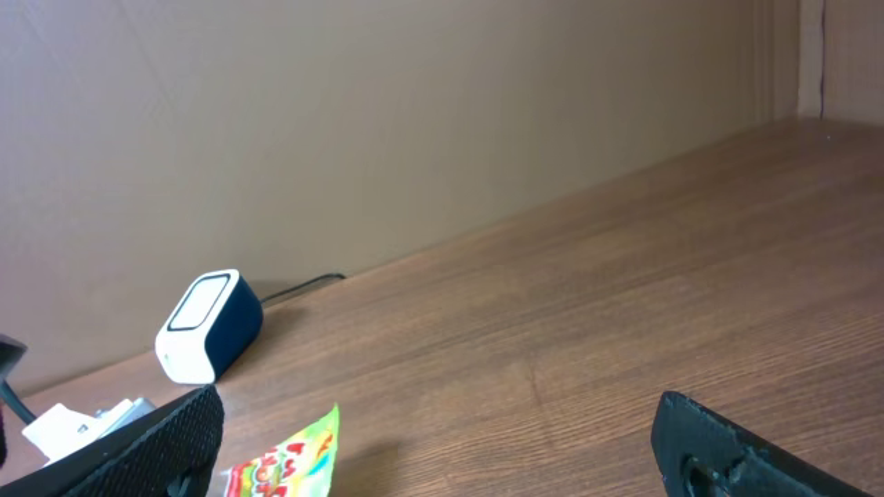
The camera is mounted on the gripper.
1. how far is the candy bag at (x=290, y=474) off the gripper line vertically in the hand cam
19.8cm down
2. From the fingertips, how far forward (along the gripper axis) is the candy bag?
14.1cm
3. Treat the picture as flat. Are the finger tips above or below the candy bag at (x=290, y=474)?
above
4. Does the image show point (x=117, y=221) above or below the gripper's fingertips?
above
